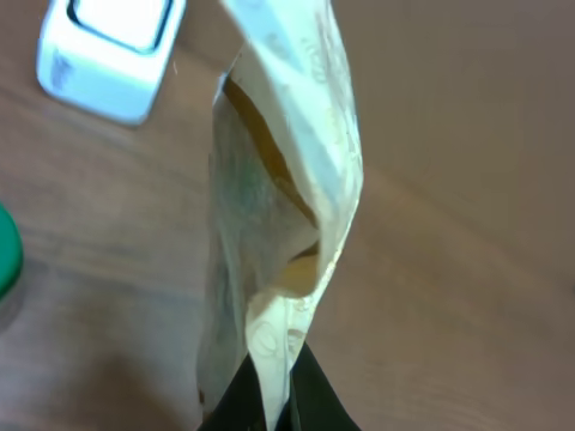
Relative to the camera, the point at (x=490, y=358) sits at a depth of forty-seven centimetres.
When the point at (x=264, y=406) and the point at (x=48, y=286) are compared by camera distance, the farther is the point at (x=48, y=286).
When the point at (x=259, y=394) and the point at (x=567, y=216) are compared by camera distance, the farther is the point at (x=567, y=216).
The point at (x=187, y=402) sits twenty-eight centimetres from the camera.
